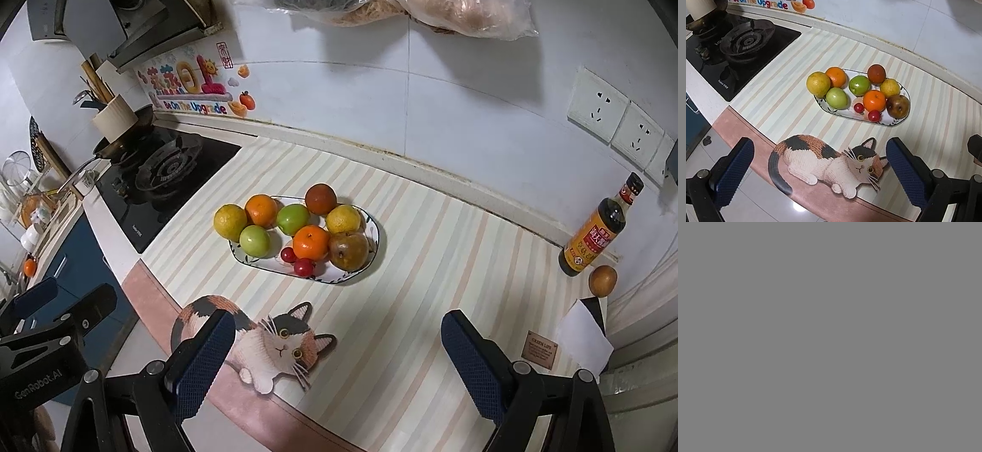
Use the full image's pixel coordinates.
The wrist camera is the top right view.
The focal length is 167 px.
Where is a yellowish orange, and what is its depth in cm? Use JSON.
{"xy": [818, 84], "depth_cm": 41.3}
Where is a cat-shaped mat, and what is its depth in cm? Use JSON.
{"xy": [829, 162], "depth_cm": 37.4}
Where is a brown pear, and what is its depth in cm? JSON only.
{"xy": [898, 106], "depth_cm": 37.3}
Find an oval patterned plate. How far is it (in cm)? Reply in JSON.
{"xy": [892, 123], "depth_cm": 39.6}
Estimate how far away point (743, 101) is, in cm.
49.0
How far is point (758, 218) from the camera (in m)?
0.853
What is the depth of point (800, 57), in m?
0.584
